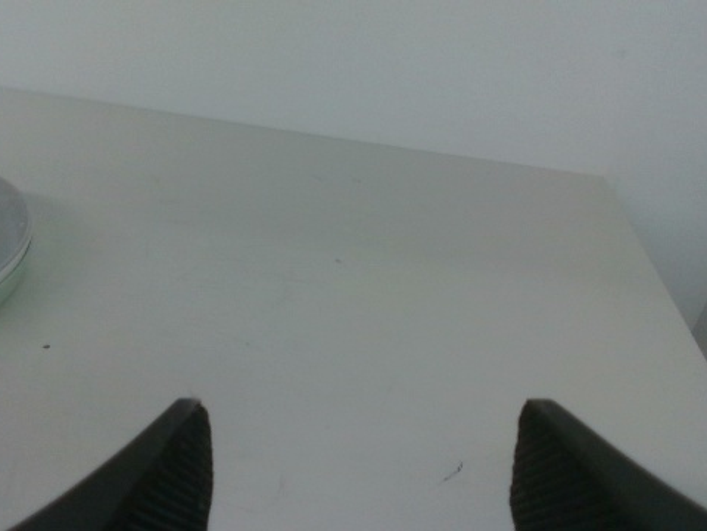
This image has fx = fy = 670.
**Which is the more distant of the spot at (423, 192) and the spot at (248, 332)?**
I'd go with the spot at (423, 192).

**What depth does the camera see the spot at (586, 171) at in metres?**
Close to 0.637 m.

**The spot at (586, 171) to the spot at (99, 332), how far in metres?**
My estimate is 0.470 m.

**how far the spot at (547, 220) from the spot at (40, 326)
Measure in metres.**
roughly 0.379 m

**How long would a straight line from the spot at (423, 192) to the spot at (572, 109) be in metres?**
Approximately 0.168 m.

